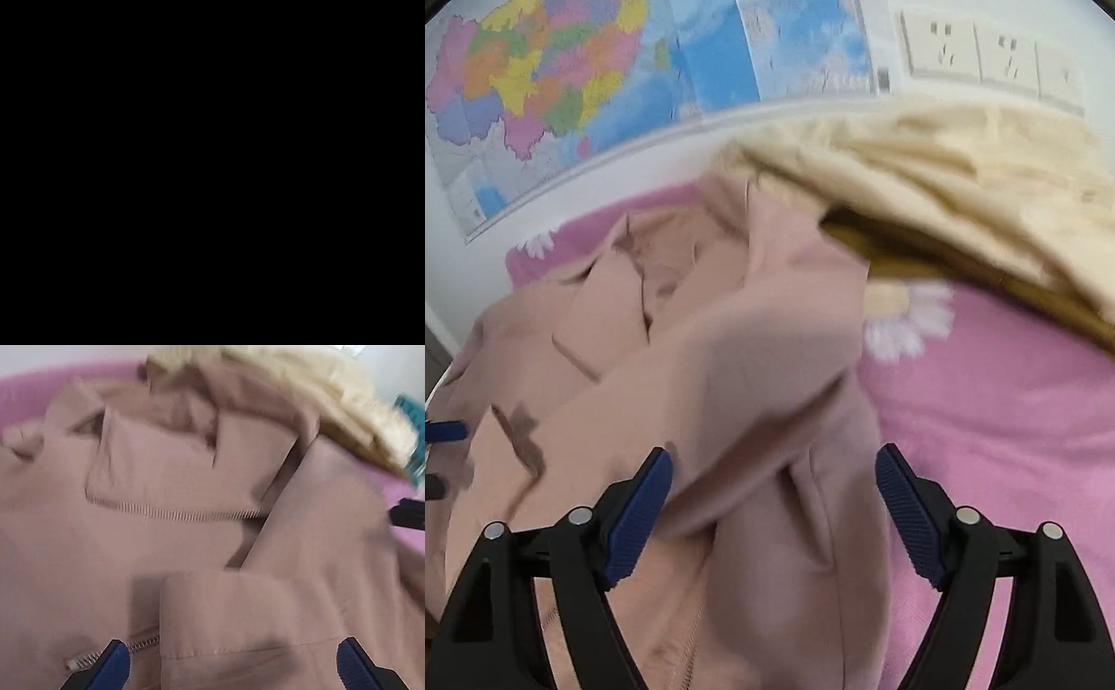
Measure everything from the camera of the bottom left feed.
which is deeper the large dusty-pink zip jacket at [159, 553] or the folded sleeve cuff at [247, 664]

That's the large dusty-pink zip jacket.

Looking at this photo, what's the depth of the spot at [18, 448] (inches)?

Its depth is about 7.7 in.

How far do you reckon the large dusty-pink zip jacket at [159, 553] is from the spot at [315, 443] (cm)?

20.1 cm

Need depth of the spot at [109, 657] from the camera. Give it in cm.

About 8.8 cm from the camera.

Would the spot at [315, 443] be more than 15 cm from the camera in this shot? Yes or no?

Yes.

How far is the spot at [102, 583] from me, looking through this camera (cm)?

Close to 16.1 cm.

